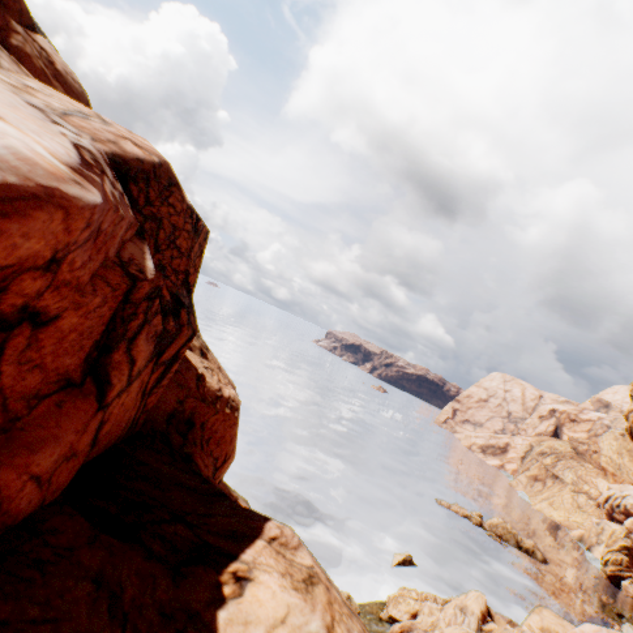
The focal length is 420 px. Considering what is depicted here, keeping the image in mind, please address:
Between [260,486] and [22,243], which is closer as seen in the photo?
[22,243]

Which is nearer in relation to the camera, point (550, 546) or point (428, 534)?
point (428, 534)

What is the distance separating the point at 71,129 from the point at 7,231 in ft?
20.1

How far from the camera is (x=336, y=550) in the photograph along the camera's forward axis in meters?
44.4

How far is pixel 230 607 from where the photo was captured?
8138 mm

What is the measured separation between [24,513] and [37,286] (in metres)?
4.14

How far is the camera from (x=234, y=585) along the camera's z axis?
864 centimetres

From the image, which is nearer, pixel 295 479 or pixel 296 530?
pixel 296 530

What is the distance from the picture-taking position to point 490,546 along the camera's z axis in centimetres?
6446

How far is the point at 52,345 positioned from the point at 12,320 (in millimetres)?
1265

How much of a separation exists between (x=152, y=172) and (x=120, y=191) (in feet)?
7.76

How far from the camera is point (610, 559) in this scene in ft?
239

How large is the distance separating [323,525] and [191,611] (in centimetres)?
4395

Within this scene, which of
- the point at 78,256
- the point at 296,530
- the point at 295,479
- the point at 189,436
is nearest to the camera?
the point at 78,256

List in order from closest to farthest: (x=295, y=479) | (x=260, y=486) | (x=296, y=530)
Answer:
1. (x=296, y=530)
2. (x=260, y=486)
3. (x=295, y=479)

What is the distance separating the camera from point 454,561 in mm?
54246

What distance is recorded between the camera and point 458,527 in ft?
216

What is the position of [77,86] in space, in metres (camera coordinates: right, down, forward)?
(-13.85, -13.34, 22.76)

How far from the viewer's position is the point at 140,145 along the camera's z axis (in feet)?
39.7

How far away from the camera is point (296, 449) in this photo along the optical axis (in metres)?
67.1

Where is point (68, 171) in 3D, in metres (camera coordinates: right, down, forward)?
(-3.78, -2.22, 6.10)

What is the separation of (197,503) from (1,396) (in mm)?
5634

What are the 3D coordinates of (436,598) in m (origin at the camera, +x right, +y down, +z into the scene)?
(9.83, 23.02, 36.96)
